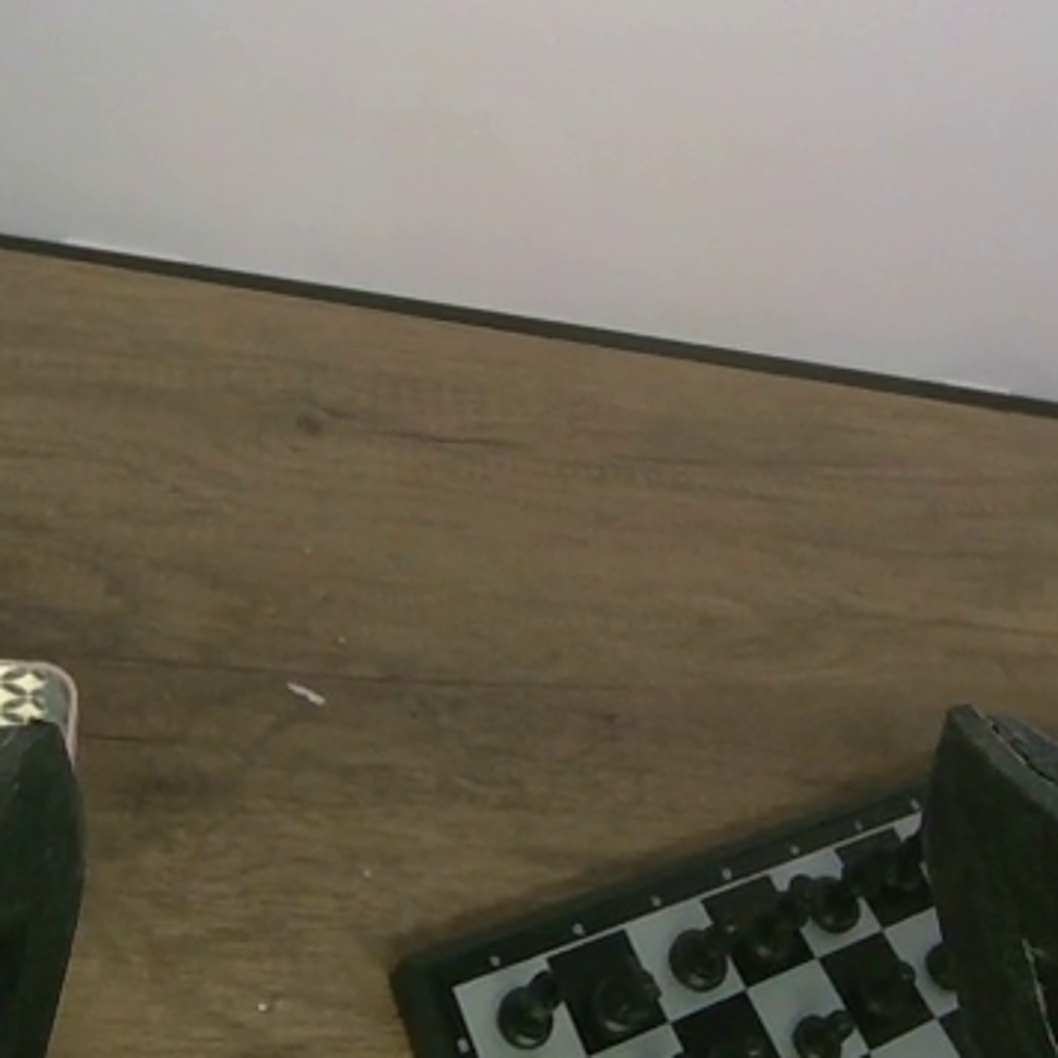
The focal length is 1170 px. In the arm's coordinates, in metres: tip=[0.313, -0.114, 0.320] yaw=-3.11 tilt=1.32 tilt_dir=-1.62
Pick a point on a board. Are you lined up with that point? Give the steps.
Board: pixel (815, 913)
Spot straight below the gripper: below the image
Offset right in the image ≈ 0.196 m
Offset up in the image ≈ 0.141 m
Image right, in the arm's axes = (cos(yaw), sin(yaw)) = (cos(-3.11), sin(-3.11)) = (-1.000, -0.032)
Image up, in the arm's axes = (-sin(yaw), cos(yaw)) = (0.032, -1.000)
Move = offset right * image right + offset up * image up = 0.196 * (-1.000, -0.032) + 0.141 * (0.032, -1.000) = (-0.191, -0.147) m
Goal = tip + move = (0.313, -0.114) + (-0.191, -0.147) = (0.122, -0.261) m
Distance to move = sqrt((-0.191)^2 + (-0.147)^2) = 0.241 m
Lined up (within 0.02 m)? 0.241 >= 0.02, so no
